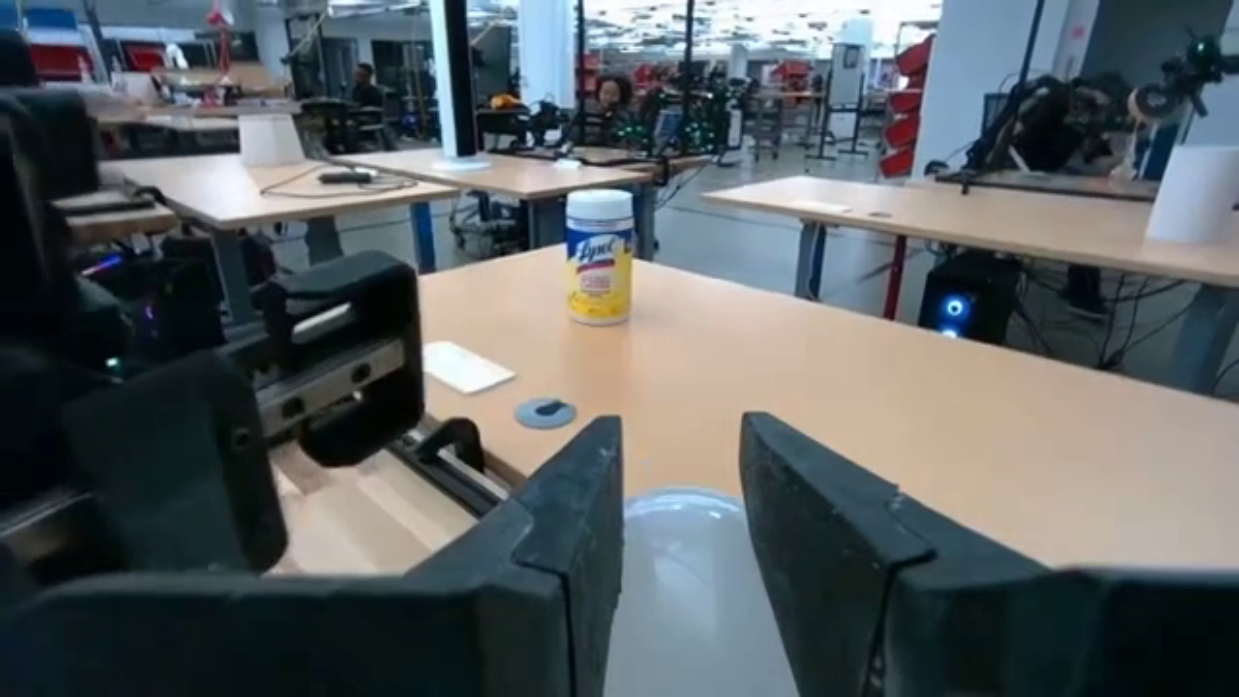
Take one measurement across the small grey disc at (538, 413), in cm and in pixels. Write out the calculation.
True size ≈ 6.8 cm
Edges: (515, 413), (574, 413)
Size in the image = 574 − 515 = 59 px
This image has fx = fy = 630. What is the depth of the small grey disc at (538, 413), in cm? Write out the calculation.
Distance = focal length × true size ÷ size in the image = 630 × 6.8 ÷ 59 = 72.6 cm
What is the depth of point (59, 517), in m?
0.10
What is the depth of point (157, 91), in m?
3.49
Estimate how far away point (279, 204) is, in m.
1.72
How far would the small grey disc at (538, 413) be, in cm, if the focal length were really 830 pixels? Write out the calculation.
Distance = focal length × true size ÷ size in the image = 830 × 6.8 ÷ 59 = 95.7 cm
